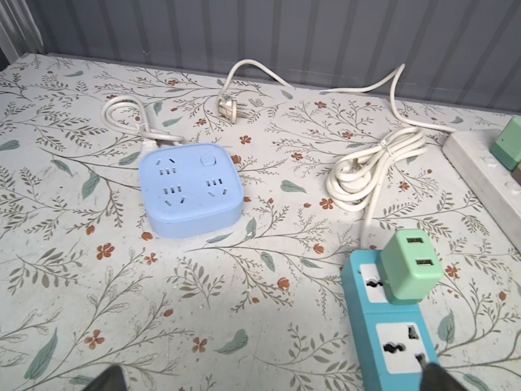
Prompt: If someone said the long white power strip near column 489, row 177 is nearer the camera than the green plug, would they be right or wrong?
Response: Wrong.

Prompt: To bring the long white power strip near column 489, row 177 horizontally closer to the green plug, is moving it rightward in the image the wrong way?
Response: Yes.

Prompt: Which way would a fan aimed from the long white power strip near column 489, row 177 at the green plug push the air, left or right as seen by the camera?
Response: Left.

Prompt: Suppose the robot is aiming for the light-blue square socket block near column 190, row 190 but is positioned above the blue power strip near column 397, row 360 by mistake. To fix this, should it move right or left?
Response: Left.

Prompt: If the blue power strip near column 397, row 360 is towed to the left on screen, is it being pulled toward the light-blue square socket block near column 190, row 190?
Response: Yes.

